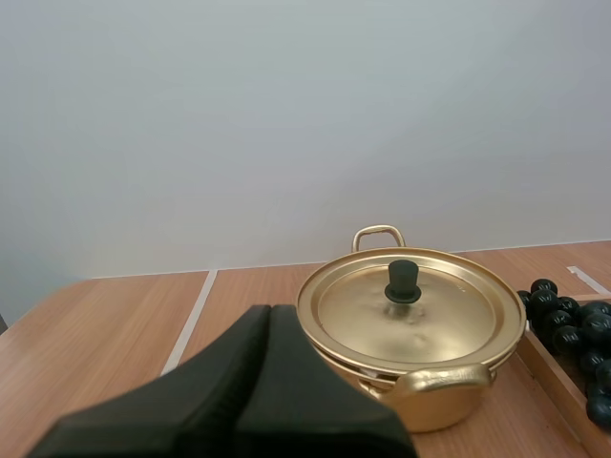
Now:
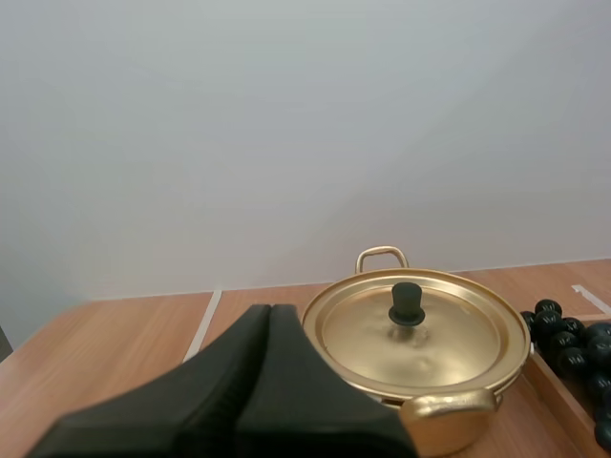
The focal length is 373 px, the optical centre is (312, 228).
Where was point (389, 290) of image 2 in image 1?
[385, 268]
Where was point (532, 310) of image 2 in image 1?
[528, 290]
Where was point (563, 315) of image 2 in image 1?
[559, 294]
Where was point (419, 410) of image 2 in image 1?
[414, 385]
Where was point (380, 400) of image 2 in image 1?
[375, 376]
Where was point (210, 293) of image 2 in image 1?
[206, 272]
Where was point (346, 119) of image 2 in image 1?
[344, 95]
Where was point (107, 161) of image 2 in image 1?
[99, 137]
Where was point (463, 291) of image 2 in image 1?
[459, 270]
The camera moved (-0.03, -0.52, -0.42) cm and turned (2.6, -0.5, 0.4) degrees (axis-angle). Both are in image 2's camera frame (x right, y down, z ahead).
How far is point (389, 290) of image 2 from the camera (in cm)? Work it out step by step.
Same point in image 1: (385, 268)
Lens distortion: small
Without the rotation = (385, 268) rotated by (-2.6, 0.5, -0.4) degrees = (389, 285)
Parallax in y = 285 − 290 = -5 px, too small to triangulate
Estimated depth ≈ 35.3 cm
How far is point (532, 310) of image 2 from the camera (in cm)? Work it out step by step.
Same point in image 1: (528, 290)
Lens distortion: small
Without the rotation = (528, 290) rotated by (-2.6, 0.5, -0.4) degrees = (535, 306)
Parallax in y = 306 − 310 = -4 px, too small to triangulate
Estimated depth ≈ 40.6 cm
